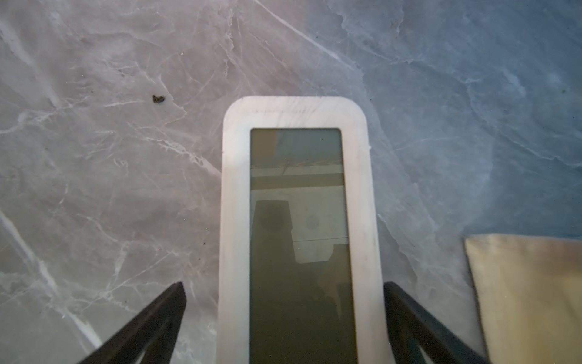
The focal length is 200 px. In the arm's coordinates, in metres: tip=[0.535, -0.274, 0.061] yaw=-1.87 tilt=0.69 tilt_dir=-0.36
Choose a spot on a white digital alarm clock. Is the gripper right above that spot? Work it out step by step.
White digital alarm clock: at (296, 205)
Going straight down, the gripper lands at: (285, 293)
Gap right in the image ≈ 0.005 m
Gap up in the image ≈ 0.038 m
Image right, in the arm's axes = (cos(yaw), sin(yaw)) = (cos(-1.87), sin(-1.87)) = (-0.295, -0.956)
Image up, in the arm's axes = (-sin(yaw), cos(yaw)) = (0.956, -0.295)
Move = gap right * image right + gap up * image up = 0.005 * (-0.295, -0.956) + 0.038 * (0.956, -0.295) = (0.035, -0.016) m
Target = tip + move = (0.535, -0.274) + (0.035, -0.016) = (0.570, -0.290) m
Distance to move = sqrt(0.035^2 + (-0.016)^2) = 0.038 m
Lined up (within 0.02 m)? 0.038 >= 0.02, so no
